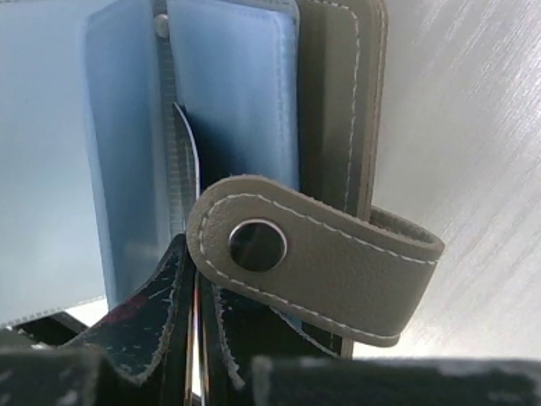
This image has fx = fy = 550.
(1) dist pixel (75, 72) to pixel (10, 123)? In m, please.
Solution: 0.020 m
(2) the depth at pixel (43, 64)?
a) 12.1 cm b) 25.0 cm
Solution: a) 12.1 cm
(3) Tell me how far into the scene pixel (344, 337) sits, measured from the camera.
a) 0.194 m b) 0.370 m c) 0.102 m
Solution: c) 0.102 m
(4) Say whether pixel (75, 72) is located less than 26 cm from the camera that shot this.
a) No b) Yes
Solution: b) Yes
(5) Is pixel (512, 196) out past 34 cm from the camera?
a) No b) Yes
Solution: a) No
